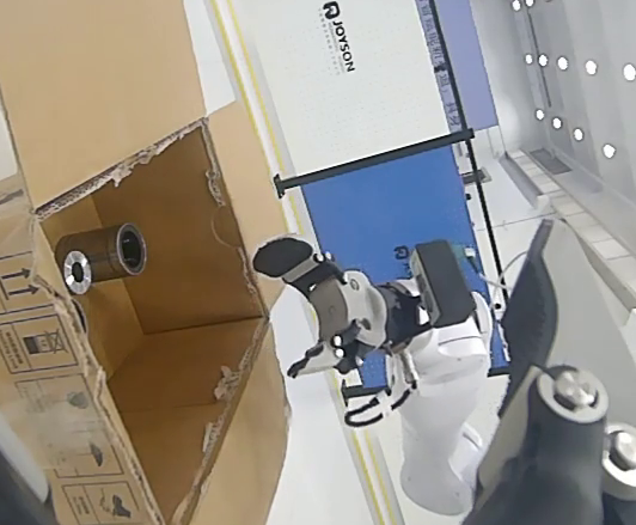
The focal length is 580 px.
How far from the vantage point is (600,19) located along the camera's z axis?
6.537 meters

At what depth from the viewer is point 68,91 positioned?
0.312 m

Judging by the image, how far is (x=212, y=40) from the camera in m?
2.966

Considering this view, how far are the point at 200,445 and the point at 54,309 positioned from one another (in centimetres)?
19.7

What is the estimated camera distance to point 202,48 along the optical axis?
280.5 cm

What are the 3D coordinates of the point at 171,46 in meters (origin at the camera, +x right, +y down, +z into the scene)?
(-0.124, -0.183, 0.463)

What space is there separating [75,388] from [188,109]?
27.9cm

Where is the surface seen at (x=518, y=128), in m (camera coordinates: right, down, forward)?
(2.490, -1.668, 7.216)

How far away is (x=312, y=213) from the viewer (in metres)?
3.493

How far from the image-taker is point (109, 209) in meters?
0.600

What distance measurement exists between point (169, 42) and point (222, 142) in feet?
0.464

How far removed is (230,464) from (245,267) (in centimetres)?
21.4

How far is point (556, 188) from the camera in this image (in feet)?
23.138

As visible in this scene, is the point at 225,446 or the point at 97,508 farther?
the point at 225,446

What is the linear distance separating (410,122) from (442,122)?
0.569ft

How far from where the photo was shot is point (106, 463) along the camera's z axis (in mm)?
334

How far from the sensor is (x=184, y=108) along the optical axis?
495mm

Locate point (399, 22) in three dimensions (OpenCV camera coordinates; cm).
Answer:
(44.3, -128.5, 300.4)

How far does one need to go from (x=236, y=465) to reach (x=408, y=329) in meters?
0.198
